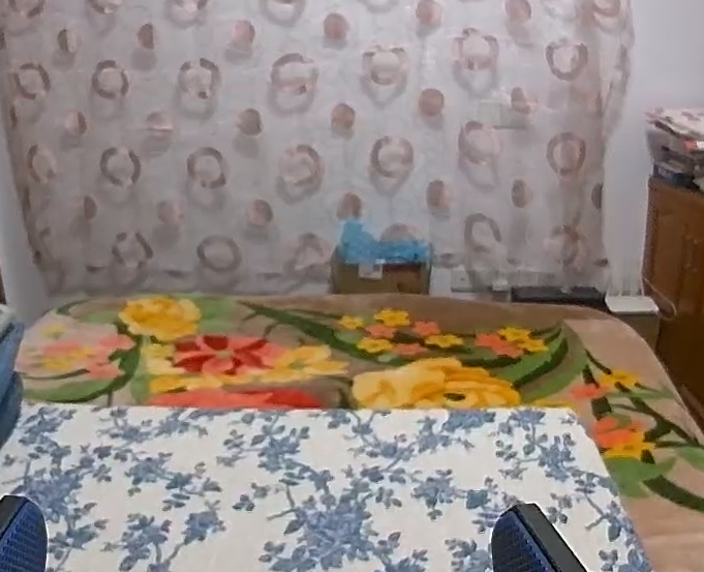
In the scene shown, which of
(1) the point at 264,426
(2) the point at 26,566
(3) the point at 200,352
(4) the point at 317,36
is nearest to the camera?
(2) the point at 26,566

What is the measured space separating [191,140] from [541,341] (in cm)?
139.2

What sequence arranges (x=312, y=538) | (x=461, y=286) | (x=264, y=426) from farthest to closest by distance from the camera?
1. (x=461, y=286)
2. (x=264, y=426)
3. (x=312, y=538)

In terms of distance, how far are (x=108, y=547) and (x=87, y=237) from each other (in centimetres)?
206.8

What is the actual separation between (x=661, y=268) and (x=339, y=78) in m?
1.300

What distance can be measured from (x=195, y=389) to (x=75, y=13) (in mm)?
1584

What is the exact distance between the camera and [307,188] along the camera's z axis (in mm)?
2192

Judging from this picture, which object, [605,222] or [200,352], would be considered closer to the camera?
[200,352]

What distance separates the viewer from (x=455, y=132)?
2.113 metres

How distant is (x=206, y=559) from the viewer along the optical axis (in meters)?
0.381

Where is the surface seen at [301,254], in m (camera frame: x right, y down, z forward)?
(-0.179, -0.111, 2.262)

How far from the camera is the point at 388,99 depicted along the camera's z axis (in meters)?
2.096

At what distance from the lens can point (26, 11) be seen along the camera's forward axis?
1967 mm

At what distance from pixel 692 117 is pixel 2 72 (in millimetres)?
2453

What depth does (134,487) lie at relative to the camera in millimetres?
452

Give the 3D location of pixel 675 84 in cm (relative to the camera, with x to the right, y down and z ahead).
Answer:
(118.8, -73.7, 202.1)

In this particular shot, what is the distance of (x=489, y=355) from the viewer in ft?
4.288

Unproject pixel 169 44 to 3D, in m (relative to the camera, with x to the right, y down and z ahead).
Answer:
(-0.610, -0.844, 2.030)

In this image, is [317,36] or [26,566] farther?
[317,36]

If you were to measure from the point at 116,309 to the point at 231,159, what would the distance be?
82.4 centimetres

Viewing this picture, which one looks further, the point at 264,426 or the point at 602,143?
the point at 602,143

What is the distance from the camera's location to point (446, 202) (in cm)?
218.1

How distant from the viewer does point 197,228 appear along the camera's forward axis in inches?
87.91
